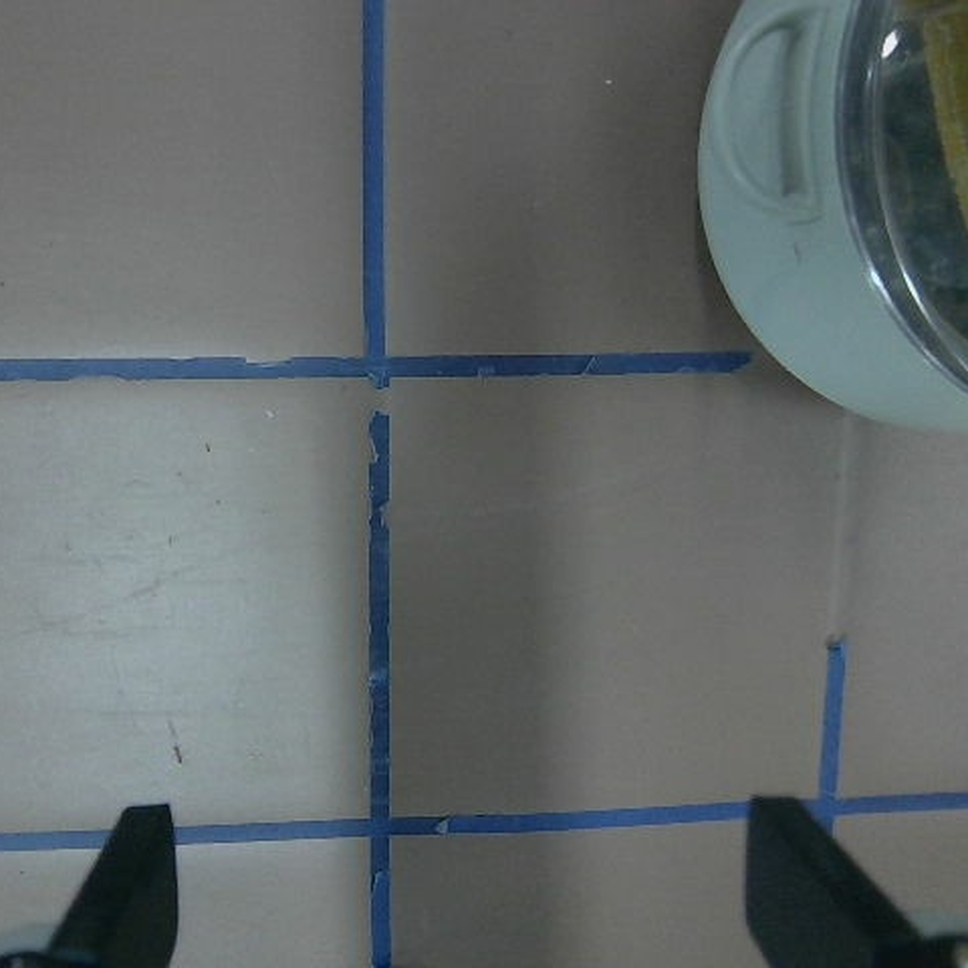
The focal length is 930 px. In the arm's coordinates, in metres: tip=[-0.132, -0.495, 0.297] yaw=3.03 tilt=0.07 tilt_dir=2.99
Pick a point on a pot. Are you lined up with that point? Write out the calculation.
Pot: at (787, 202)
Where the gripper would land: (367, 534)
Gap right in the image ≈ 0.145 m
Gap up in the image ≈ 0.135 m
Image right, in the arm's axes = (cos(yaw), sin(yaw)) = (cos(3.03), sin(3.03)) = (-0.994, 0.111)
Image up, in the arm's axes = (-sin(yaw), cos(yaw)) = (-0.111, -0.994)
Move = gap right × image right + gap up × image up = 0.145 × (-0.994, 0.111) + 0.135 × (-0.111, -0.994) = (-0.159, -0.118) m
New position = tip + move = (-0.132, -0.495) + (-0.159, -0.118) = (-0.291, -0.613) m
Length of the move = √((-0.159)² + (-0.118)²) = 0.198 m
Lined up (within 0.02 m)? 0.198 ≥ 0.02, so no
